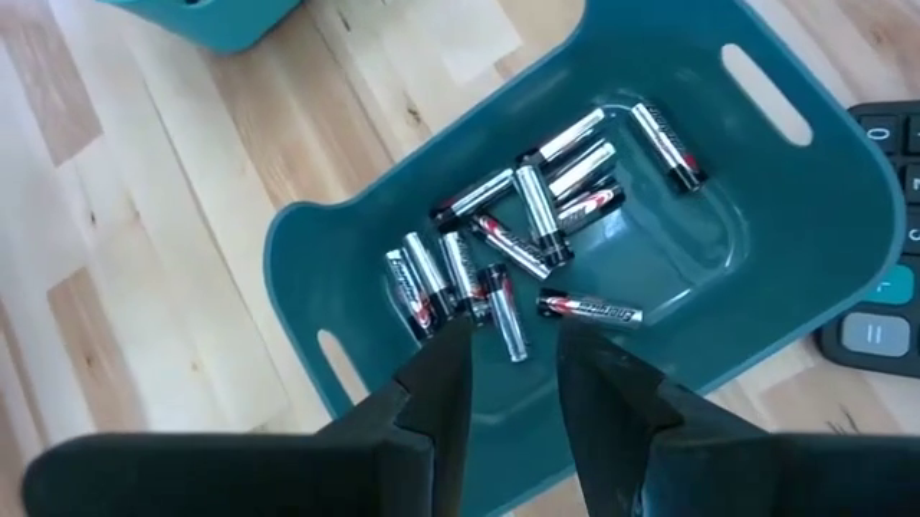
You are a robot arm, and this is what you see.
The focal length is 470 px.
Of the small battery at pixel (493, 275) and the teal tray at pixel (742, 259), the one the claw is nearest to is the small battery.
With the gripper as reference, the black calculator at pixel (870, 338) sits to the right.
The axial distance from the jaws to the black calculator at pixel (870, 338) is 76 mm.
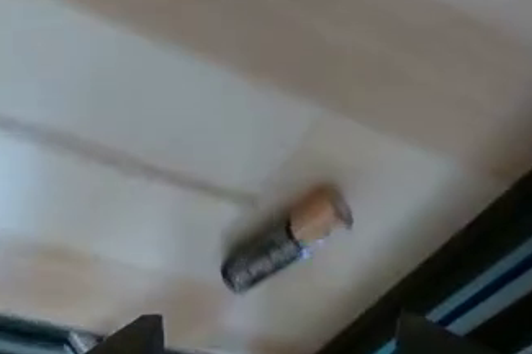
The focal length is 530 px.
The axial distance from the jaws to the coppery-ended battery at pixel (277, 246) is 78 mm.
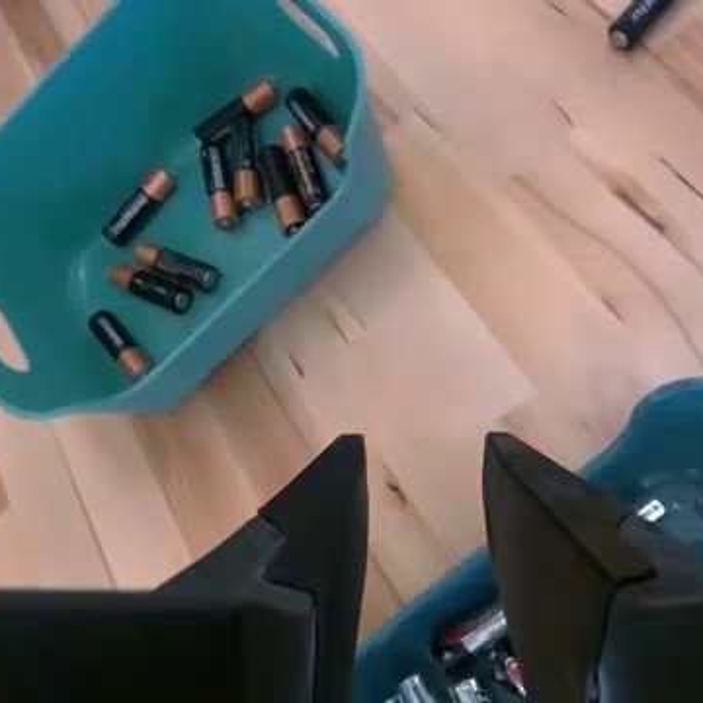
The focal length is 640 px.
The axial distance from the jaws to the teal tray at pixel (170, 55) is 250 mm.
